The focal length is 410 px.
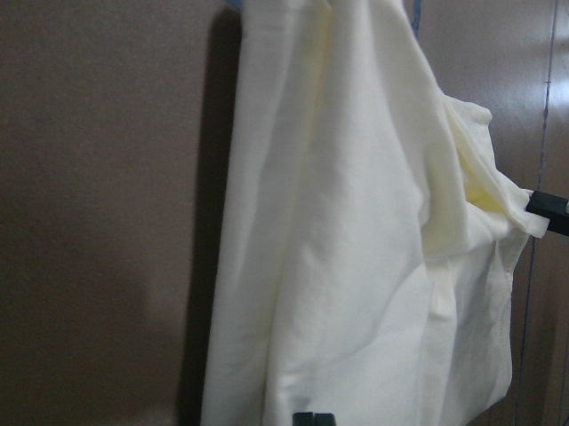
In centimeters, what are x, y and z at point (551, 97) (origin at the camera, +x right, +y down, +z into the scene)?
(36.8, -16.4, 56.8)

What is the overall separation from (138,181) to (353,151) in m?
0.08

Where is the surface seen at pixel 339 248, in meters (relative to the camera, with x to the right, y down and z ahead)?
(0.020, 0.013, 0.156)

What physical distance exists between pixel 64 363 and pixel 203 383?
0.05m

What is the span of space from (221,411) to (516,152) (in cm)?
43.3

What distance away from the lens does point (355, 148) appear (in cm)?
15.5

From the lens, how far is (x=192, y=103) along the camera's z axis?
14.3cm

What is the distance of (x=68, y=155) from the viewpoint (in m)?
0.11

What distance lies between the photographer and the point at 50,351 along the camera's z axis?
114mm

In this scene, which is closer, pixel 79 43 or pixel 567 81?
pixel 79 43

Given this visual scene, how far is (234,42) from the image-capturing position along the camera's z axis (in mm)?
155

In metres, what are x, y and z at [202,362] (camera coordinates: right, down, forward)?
(-0.031, 0.055, 0.154)

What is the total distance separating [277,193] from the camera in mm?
153

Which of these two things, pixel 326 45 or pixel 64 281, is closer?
pixel 64 281

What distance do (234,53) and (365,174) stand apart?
68 millimetres

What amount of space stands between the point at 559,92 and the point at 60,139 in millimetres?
698

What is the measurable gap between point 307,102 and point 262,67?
0.067ft

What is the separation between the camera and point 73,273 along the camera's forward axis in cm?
11.7

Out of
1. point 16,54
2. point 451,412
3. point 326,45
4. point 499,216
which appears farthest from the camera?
point 451,412

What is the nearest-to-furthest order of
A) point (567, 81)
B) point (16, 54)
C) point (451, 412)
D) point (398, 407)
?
1. point (16, 54)
2. point (398, 407)
3. point (451, 412)
4. point (567, 81)

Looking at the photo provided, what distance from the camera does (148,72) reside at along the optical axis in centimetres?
13.0

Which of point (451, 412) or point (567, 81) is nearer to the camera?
point (451, 412)

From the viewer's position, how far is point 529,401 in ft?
1.93
